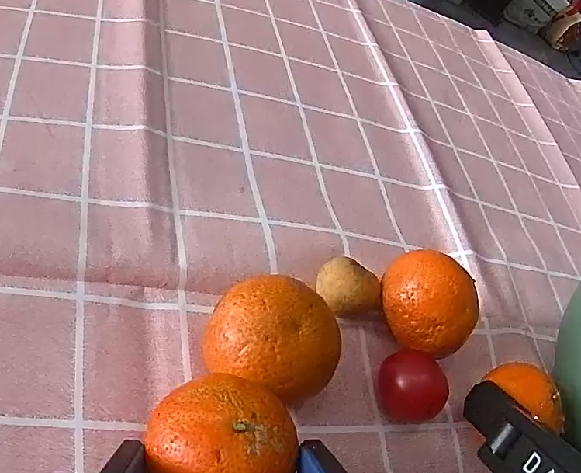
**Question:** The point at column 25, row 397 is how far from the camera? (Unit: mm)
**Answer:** Maybe 167 mm.

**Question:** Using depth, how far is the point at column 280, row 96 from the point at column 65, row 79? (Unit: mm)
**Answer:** 120 mm

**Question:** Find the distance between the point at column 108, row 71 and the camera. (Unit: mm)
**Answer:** 277 mm, roughly.

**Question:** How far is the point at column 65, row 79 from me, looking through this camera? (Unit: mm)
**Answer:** About 262 mm.

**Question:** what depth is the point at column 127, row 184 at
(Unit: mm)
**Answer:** The camera is 236 mm from the point at column 127, row 184.

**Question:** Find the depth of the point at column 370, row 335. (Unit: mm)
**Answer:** Maybe 245 mm.

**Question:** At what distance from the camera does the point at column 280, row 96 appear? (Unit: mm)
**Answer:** Somewhere near 324 mm.

